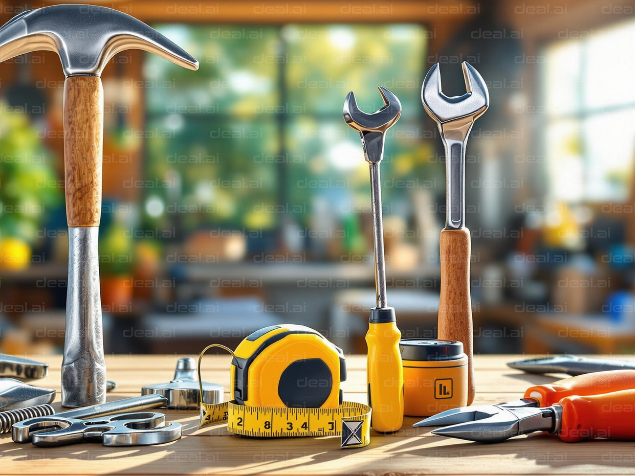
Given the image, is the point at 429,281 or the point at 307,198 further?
the point at 307,198

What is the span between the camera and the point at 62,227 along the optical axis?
4142 mm

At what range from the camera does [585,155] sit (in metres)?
4.44

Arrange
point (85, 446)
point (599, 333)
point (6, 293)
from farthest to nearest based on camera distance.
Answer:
point (6, 293)
point (599, 333)
point (85, 446)

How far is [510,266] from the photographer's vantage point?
4439mm

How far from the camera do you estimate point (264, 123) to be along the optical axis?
5157 millimetres

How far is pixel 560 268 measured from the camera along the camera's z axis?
13.4 ft

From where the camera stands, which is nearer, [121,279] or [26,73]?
[121,279]

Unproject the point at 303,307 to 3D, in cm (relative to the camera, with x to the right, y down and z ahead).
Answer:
(-7, 36, 439)

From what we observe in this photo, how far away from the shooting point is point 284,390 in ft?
2.28

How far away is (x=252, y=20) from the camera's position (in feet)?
16.7

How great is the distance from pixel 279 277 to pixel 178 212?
1.22 metres

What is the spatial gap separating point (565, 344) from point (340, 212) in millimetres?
1634

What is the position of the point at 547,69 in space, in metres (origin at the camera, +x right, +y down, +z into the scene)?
(1.28, -0.94, 4.84)

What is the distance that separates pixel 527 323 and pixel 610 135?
3.21 ft

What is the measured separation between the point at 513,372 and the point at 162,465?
21.2 inches

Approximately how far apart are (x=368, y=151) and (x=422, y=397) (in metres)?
0.22

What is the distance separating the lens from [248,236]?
497 cm

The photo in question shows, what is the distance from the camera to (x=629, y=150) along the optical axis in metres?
3.97

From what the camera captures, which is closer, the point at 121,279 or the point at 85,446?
the point at 85,446

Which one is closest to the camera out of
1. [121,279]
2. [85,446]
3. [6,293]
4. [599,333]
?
[85,446]

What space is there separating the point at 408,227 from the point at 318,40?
4.19 feet

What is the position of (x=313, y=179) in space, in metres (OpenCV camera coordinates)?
(-0.02, -0.35, 5.18)
